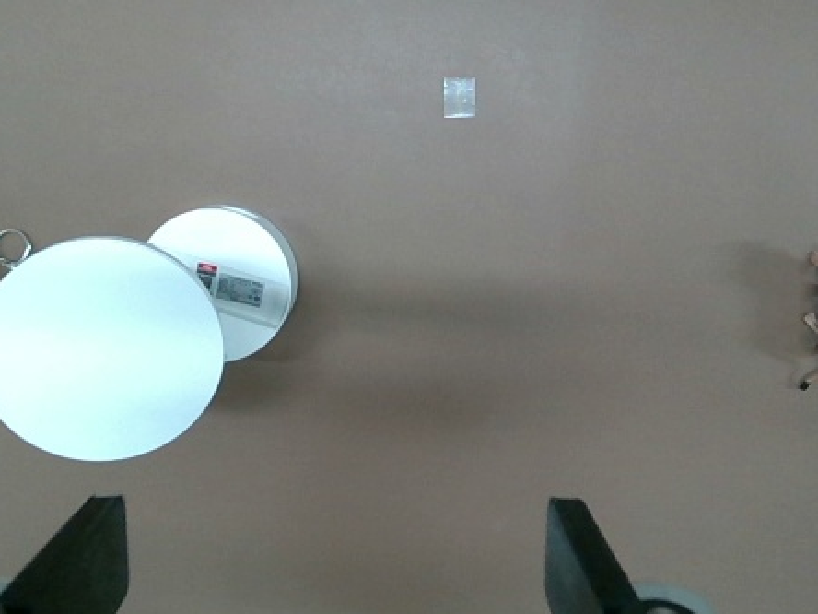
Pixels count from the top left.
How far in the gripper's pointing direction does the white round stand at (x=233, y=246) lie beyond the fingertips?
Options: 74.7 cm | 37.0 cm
37.0 cm

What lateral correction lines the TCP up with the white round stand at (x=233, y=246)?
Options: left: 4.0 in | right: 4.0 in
left: 4.0 in

